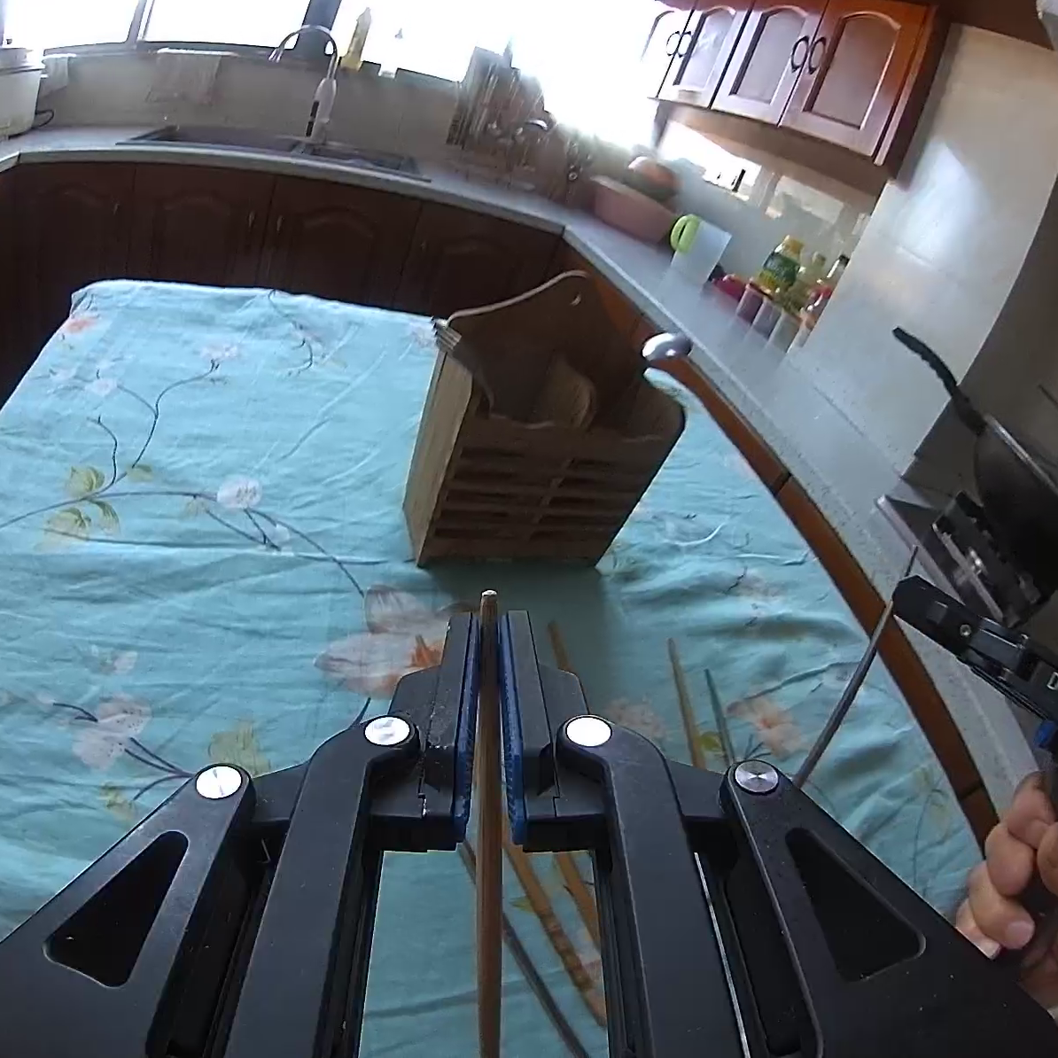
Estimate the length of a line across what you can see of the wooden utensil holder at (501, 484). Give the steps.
Actual size ≈ 17.9 cm
Edge pixels: (542, 286), (545, 558)
Size in the image = sqrt((545 - 542)^2 + (558 - 286)^2) = 272 px
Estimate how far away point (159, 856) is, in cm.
4.6
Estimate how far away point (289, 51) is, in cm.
119.0
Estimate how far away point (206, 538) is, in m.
0.302
